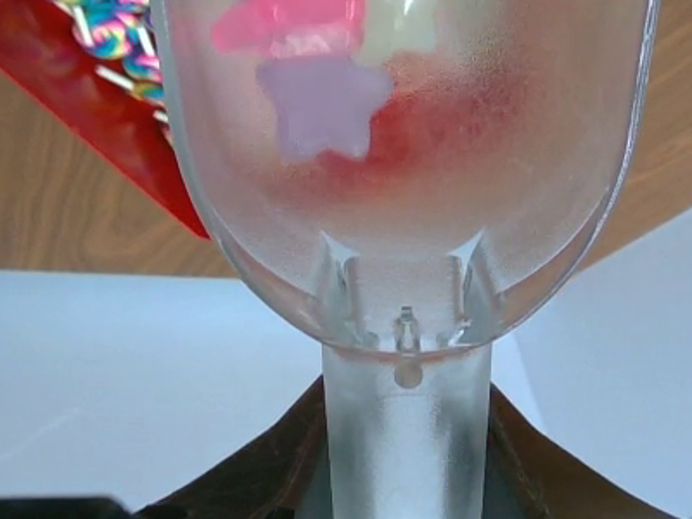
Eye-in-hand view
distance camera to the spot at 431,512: 10 cm
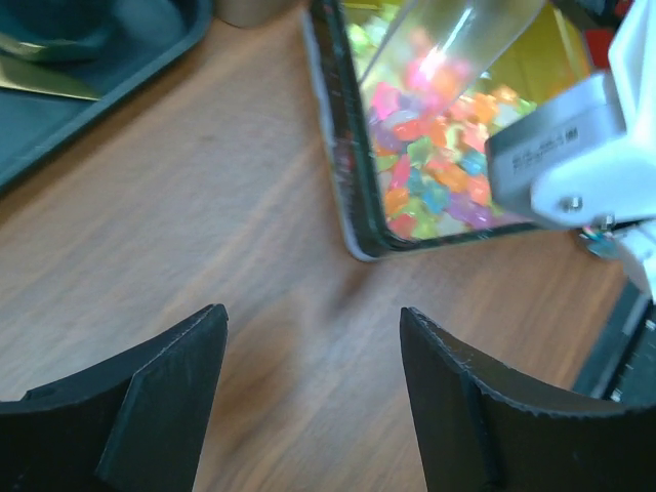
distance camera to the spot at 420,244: 20 cm
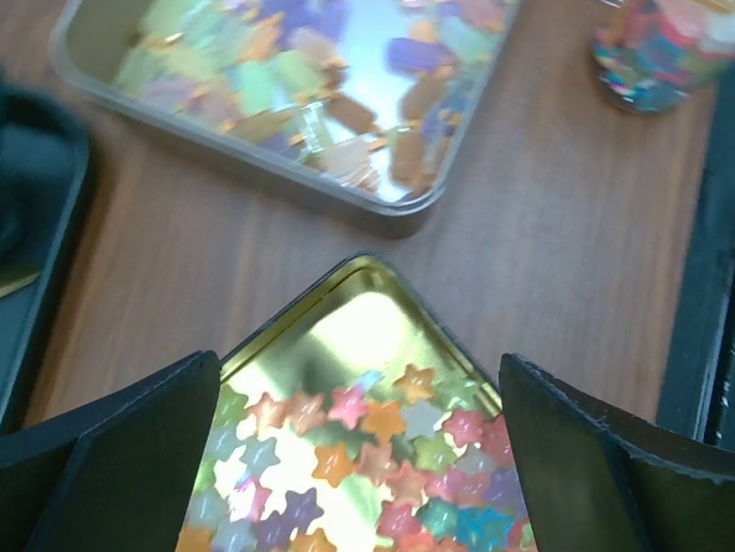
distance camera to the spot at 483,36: 26 cm
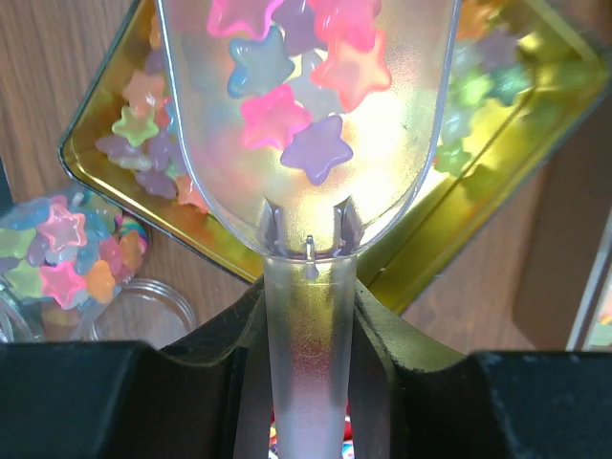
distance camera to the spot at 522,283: 24 cm
